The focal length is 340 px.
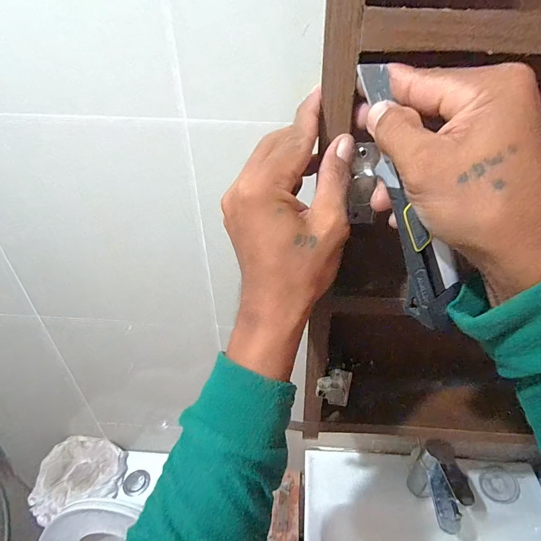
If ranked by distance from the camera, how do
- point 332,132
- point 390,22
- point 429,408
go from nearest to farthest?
point 390,22, point 332,132, point 429,408

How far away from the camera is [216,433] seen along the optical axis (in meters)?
0.212

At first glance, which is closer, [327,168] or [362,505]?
[327,168]

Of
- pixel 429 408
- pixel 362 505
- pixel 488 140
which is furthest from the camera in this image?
pixel 362 505

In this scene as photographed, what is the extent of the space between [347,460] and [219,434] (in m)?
0.581

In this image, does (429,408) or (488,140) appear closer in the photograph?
(488,140)

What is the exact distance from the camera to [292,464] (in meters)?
0.777

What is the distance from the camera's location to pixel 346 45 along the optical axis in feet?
0.752

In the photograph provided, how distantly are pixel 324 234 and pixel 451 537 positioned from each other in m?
0.772

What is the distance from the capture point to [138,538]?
0.668ft

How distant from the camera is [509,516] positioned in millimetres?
611

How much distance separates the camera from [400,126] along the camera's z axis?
7.82 inches

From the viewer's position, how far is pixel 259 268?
23.1 centimetres

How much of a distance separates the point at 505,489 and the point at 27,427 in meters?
1.150

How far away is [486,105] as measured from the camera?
0.173 meters

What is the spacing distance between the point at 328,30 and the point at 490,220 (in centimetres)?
15.4

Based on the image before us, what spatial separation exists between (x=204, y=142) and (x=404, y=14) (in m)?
0.263

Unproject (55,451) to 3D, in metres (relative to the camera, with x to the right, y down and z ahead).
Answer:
(-0.462, 0.397, 0.746)

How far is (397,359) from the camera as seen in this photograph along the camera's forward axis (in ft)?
1.671

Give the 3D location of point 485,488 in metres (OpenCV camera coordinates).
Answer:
(0.424, 0.430, 0.606)

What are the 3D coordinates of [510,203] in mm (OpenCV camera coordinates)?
(120, -33, 165)
